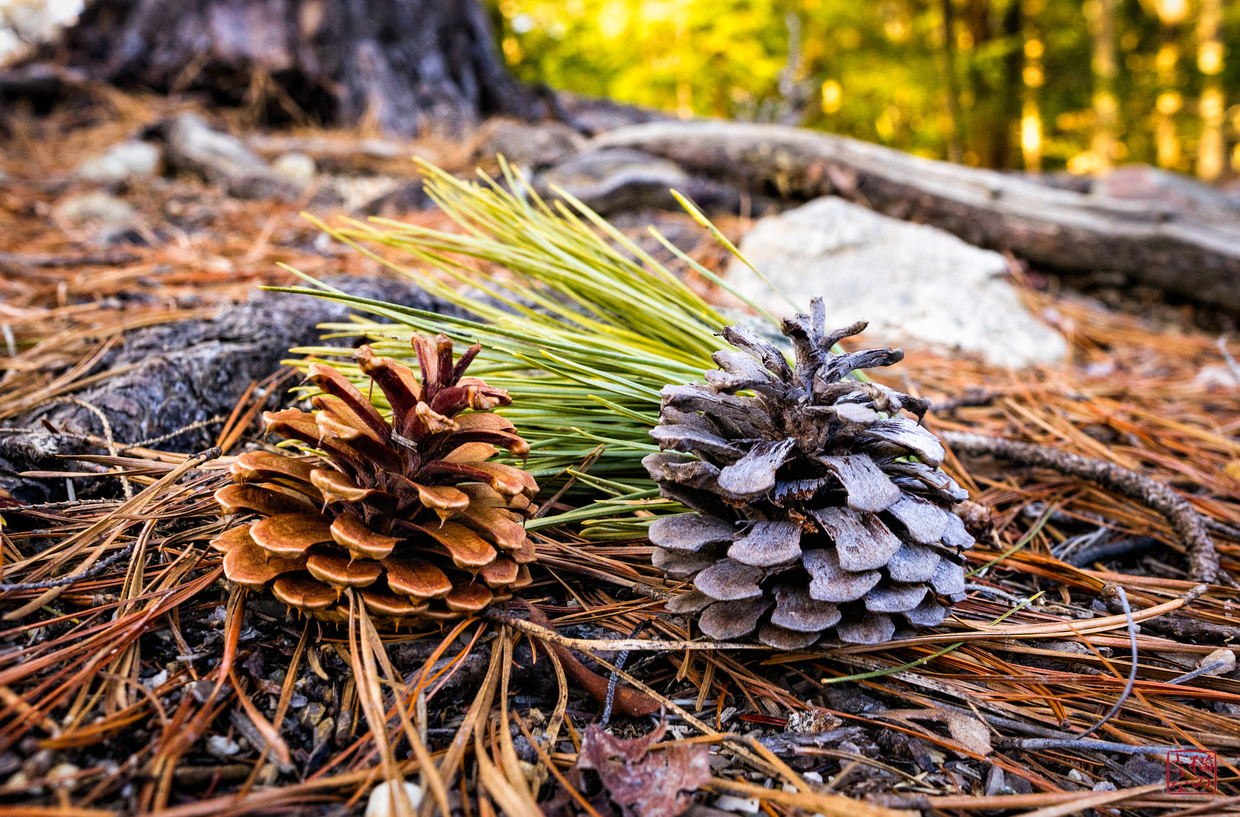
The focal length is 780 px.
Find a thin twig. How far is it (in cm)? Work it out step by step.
Pixel: (1111, 481)
Endpoints: (943, 431), (1213, 541)
Apparent size = sqrt((1213 - 943)**2 + (541 - 431)**2) = 292 px
True size ~ 6.6 cm
Depth = focal length * true size / apparent size = 780 * 6.6 / 292 = 17.6 cm
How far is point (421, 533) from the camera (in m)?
0.132
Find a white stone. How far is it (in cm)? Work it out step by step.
Pixel: (893, 283)
Endpoints: (744, 238), (1067, 345)
Apparent size = sqrt((1067 - 744)**2 + (345 - 238)**2) = 340 px
True size ~ 14.0 cm
Depth = focal length * true size / apparent size = 780 * 14.0 / 340 = 32.1 cm
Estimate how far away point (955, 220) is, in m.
0.379
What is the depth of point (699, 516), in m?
0.133
